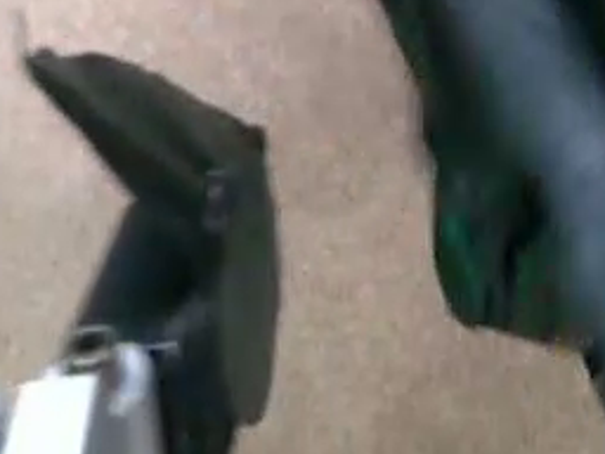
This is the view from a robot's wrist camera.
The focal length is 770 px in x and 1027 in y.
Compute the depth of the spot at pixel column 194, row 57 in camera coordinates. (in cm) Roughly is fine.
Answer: ~64 cm
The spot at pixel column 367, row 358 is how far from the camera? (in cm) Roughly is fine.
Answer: ~55 cm
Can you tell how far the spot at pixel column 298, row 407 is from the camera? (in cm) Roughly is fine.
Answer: ~53 cm
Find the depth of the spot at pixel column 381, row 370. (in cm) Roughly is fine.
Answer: ~55 cm
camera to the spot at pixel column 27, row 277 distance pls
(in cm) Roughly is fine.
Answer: ~56 cm
